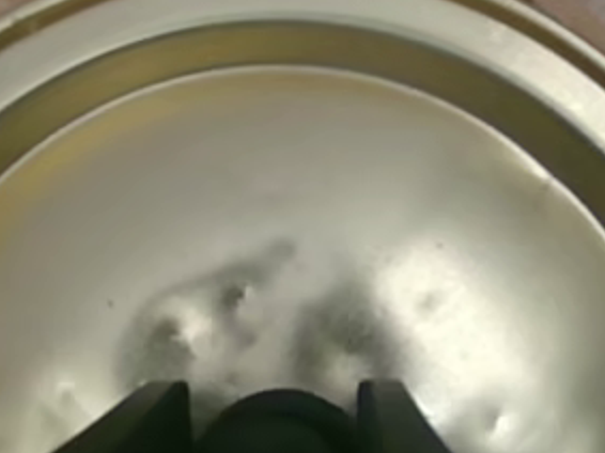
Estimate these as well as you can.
Looking through the camera, the surface at (428,362) is about 5 in away.
Along the camera's viewing axis, the surface at (16,248) is 6 in out.
The image puts the surface at (80,280) at a depth of 5 in.
